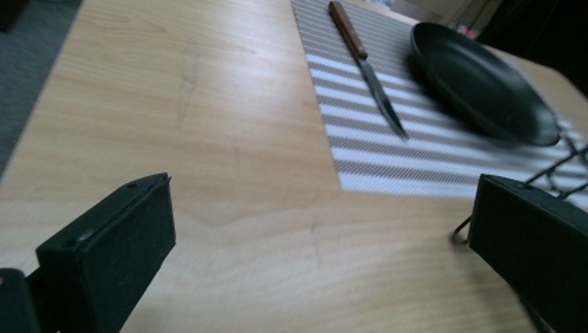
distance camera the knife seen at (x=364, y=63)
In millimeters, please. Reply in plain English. The z-distance from the camera to the knife seen at (x=364, y=63) is 315 millimeters.
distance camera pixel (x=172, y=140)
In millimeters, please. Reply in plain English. The z-distance from the camera to pixel (x=172, y=140) is 175 millimeters.
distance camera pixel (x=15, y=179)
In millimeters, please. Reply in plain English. The z-distance from the camera to pixel (x=15, y=179) is 132 millimeters.
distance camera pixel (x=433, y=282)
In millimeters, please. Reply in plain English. The z-distance from the camera to pixel (x=433, y=282) is 187 millimeters.
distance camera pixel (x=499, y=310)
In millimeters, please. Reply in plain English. The z-distance from the camera to pixel (x=499, y=310) is 194 millimeters.
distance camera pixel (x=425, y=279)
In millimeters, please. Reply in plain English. The z-distance from the camera to pixel (x=425, y=279) is 186 millimeters.
